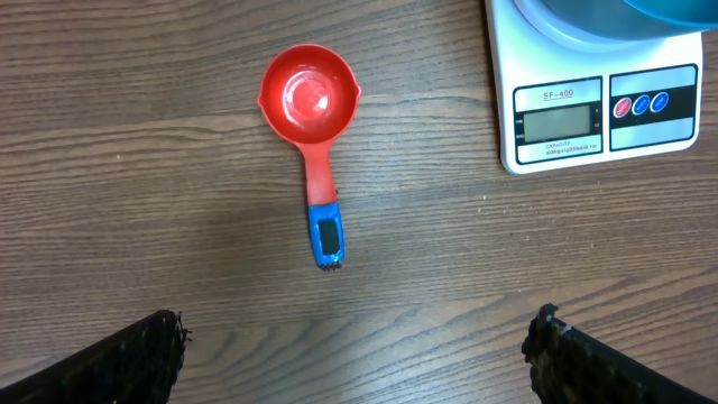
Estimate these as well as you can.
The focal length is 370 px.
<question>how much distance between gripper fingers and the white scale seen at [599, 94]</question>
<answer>About 26.6 cm.</answer>
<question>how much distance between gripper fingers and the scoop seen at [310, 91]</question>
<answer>About 20.2 cm.</answer>
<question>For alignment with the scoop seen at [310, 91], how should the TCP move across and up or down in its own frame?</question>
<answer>3.5 cm left, then 2.9 cm up.</answer>
